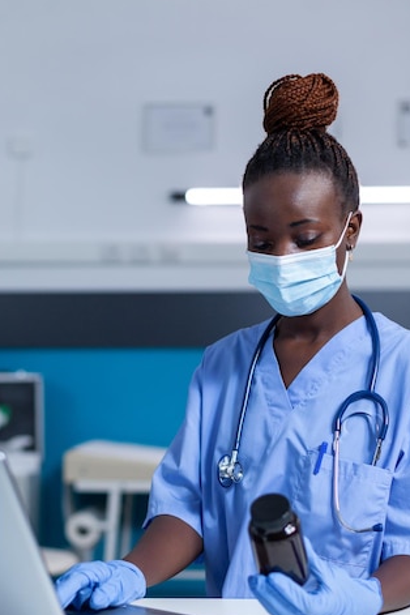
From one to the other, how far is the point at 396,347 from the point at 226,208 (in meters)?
2.55

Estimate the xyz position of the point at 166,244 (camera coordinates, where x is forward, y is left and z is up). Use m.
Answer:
(3.92, 0.14, 0.23)

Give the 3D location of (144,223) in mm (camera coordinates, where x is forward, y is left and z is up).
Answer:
(3977, 224, 308)

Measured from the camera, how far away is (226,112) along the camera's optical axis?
13.1 feet

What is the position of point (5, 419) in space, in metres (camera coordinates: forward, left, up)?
(3.79, 0.70, -0.40)

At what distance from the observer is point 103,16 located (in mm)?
4046

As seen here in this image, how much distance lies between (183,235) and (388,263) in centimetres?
75

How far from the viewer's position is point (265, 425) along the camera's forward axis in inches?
58.4

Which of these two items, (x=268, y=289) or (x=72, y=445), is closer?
(x=268, y=289)

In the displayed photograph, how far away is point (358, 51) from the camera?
3960 millimetres

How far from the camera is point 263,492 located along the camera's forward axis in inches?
56.1

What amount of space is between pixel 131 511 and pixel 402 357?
2.52 meters

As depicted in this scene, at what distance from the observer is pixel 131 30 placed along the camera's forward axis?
13.2 feet

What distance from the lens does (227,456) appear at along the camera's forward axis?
1.48 m

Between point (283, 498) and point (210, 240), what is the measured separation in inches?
119

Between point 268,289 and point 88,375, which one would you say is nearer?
point 268,289

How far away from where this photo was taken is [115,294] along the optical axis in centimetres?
393

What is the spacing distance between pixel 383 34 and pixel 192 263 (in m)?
1.09

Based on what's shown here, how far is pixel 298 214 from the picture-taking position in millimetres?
1477

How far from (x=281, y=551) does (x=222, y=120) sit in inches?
122
